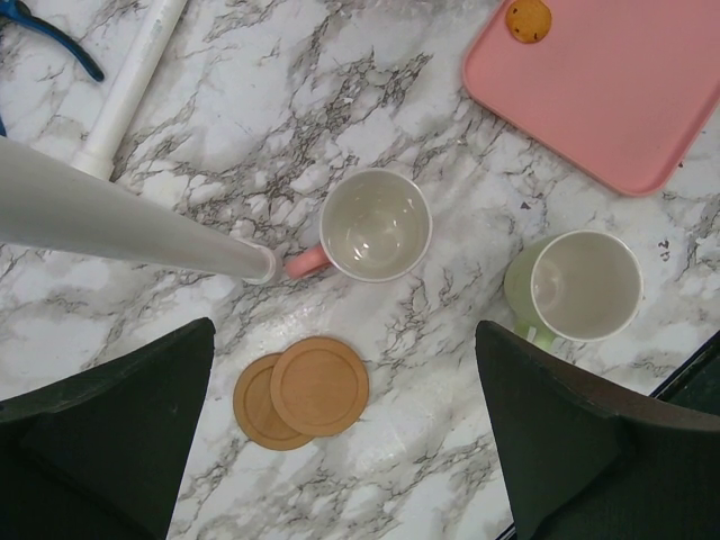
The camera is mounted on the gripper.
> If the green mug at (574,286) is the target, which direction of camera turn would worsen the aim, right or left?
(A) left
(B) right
A
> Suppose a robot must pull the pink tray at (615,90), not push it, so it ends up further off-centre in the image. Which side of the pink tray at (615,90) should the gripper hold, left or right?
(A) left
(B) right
B
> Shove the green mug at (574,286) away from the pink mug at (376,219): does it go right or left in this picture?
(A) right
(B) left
A
